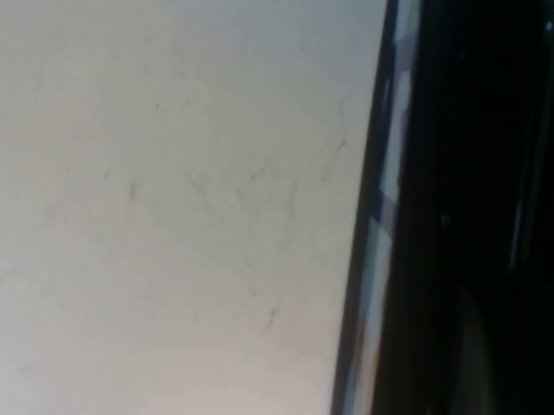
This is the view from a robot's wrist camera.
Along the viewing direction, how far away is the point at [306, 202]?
16 centimetres.
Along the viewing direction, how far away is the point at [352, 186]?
15 centimetres.
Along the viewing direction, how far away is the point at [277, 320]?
16 centimetres.
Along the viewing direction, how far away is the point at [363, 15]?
15 centimetres.
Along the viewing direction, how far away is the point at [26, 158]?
16 centimetres.
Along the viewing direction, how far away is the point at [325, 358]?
16 centimetres.
